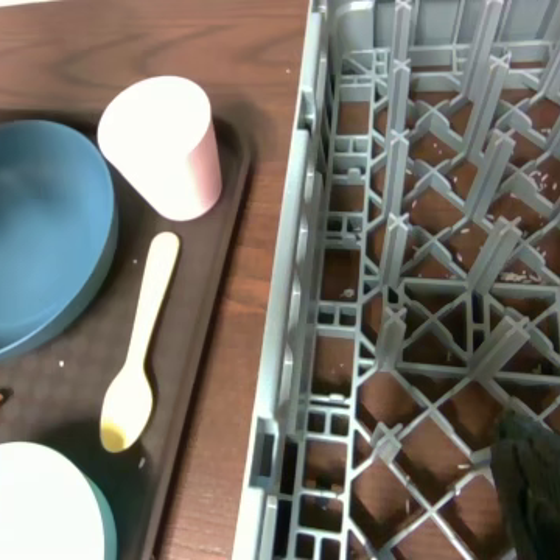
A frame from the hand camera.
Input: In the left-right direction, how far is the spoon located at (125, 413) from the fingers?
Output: It comes to 7.2 centimetres to the left.
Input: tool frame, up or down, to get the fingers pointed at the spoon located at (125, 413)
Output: Move the gripper down.
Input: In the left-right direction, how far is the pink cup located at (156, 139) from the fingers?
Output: It comes to 5.2 centimetres to the left.
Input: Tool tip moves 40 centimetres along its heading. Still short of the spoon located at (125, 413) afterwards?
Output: no
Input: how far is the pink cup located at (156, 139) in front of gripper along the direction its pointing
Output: Roughly 26.8 centimetres ahead of the tips.
